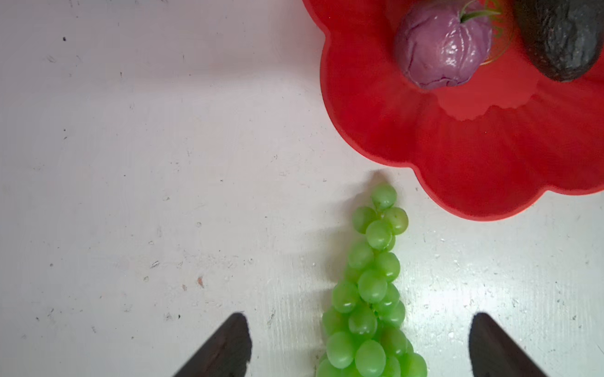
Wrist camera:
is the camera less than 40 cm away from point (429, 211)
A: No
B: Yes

B

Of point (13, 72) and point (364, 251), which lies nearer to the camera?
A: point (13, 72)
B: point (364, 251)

B

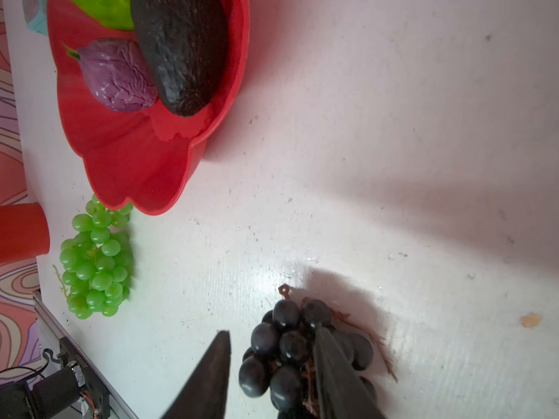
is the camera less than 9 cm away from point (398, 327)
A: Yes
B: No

B

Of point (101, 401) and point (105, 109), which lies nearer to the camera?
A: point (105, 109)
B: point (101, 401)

A

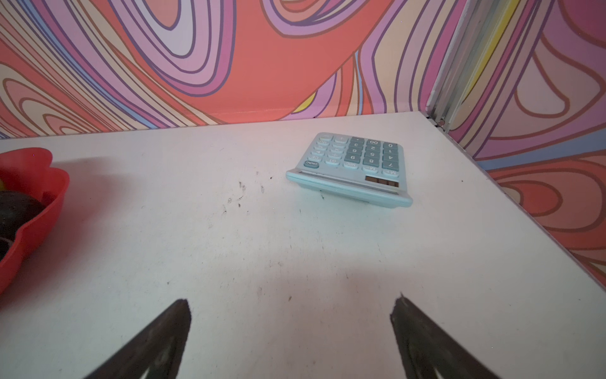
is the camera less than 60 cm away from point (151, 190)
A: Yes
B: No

A

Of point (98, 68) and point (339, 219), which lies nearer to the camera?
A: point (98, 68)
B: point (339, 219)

B

